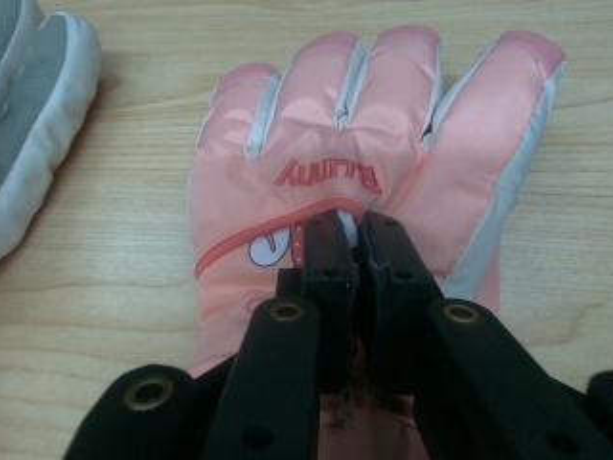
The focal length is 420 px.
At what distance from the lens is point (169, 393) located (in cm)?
5.7

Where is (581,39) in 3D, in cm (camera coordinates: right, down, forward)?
(12.3, -8.5, 18.4)

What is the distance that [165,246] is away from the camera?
0.150 m

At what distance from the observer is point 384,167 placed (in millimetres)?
122

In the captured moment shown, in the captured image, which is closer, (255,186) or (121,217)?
(255,186)

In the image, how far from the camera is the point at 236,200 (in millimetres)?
125

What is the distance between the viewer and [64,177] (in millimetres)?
165

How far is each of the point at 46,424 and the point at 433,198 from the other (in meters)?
0.134

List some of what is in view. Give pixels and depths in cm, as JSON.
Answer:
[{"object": "pink glove", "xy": [372, 144], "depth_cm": 12.3}]

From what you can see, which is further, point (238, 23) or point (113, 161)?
point (238, 23)

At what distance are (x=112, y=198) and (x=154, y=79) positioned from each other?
0.203ft

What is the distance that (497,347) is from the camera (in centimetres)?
6.3

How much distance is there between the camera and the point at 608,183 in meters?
0.153

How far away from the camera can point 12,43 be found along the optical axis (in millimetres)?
158

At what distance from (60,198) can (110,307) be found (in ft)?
0.171

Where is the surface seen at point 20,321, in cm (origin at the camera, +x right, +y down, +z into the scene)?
(-9.7, 3.1, 14.0)

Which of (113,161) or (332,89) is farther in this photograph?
(113,161)
